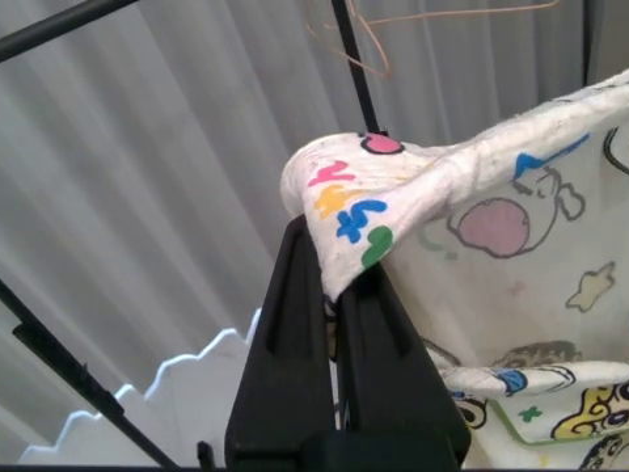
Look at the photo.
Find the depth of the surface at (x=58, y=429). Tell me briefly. In this image, the depth of the surface at (x=58, y=429) is roughly 1499 millimeters.
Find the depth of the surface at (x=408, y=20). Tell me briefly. In this image, the depth of the surface at (x=408, y=20) is roughly 1413 millimeters.
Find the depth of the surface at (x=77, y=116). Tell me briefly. In this image, the depth of the surface at (x=77, y=116) is roughly 1143 millimeters.
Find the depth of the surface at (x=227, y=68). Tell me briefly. In this image, the depth of the surface at (x=227, y=68) is roughly 1250 millimeters.
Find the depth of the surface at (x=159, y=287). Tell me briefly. In this image, the depth of the surface at (x=159, y=287) is roughly 1458 millimeters.
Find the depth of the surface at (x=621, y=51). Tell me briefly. In this image, the depth of the surface at (x=621, y=51) is roughly 1465 millimeters.
